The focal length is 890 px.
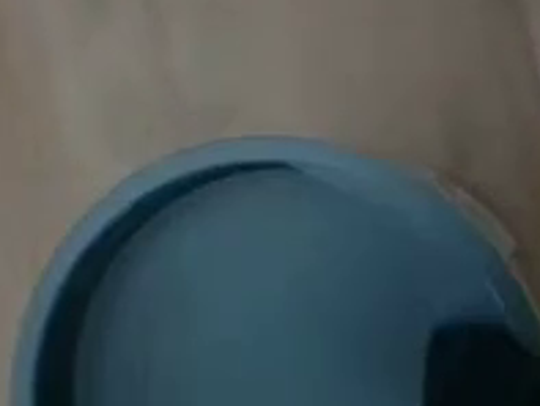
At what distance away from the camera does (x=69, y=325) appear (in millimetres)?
120

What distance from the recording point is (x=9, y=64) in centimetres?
19.2

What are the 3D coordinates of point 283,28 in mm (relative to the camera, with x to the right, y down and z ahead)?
(3, -32, 168)

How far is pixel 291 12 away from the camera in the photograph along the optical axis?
0.168m

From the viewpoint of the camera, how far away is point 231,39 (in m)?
0.173

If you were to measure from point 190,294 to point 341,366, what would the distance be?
0.84 inches

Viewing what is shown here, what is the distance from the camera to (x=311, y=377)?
4.42 inches

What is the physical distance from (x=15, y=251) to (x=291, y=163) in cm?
10.4

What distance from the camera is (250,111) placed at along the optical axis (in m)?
0.172

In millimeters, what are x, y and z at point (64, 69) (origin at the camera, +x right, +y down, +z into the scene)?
(-39, -26, 187)

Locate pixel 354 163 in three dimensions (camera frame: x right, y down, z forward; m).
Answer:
(0.010, -0.005, 0.104)

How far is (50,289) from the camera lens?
117 millimetres

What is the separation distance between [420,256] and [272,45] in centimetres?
7.5

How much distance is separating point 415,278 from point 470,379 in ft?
0.075

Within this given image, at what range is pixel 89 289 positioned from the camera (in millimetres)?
120

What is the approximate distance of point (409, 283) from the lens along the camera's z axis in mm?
107
